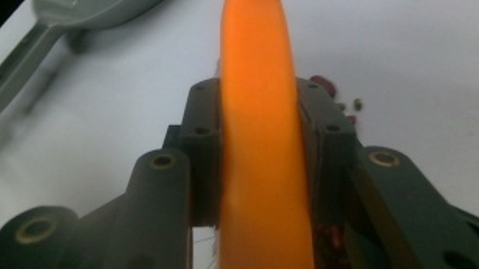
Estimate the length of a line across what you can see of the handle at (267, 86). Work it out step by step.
True size ≈ 2.0 cm
Opposite edges: (220, 86), (295, 86)
Size in the image = 295 - 220 = 75 px
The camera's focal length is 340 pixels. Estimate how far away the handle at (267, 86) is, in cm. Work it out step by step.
Depth = focal length × true size / size in the image = 340 × 2.0 / 75 = 9.1 cm
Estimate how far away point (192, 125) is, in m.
0.077
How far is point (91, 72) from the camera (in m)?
0.280
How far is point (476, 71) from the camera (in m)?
0.149
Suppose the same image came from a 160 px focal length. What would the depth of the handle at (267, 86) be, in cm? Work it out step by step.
Depth = focal length × true size / size in the image = 160 × 2.0 / 75 = 4.3 cm
